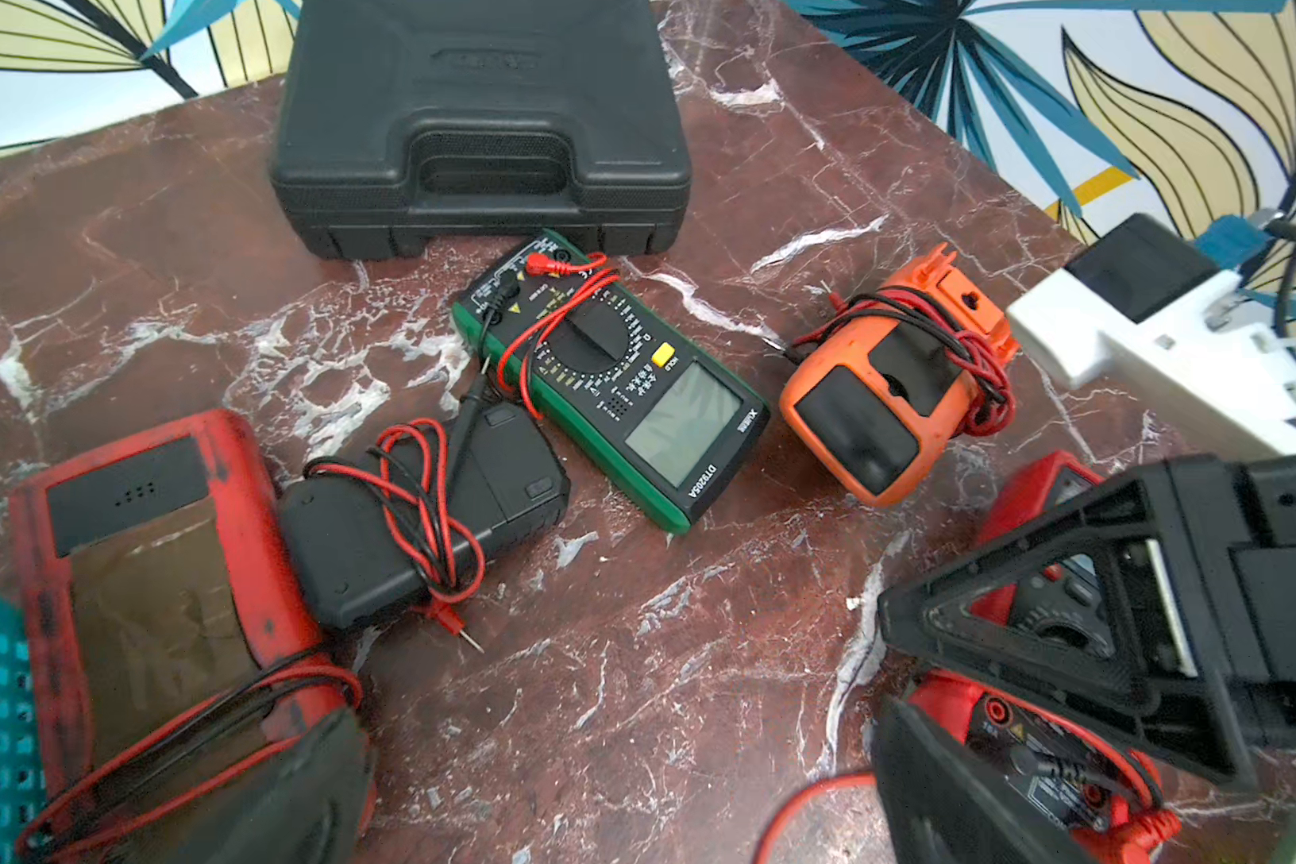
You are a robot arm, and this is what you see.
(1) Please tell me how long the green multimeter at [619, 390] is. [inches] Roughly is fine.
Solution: 7 in
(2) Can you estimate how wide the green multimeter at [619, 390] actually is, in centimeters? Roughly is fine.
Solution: 8 cm
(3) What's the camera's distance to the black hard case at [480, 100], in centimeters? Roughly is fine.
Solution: 31 cm
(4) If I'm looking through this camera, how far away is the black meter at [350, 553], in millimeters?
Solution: 222 mm
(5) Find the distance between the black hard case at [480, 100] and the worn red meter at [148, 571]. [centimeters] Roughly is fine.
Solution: 27 cm
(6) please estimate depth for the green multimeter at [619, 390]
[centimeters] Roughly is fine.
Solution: 28 cm
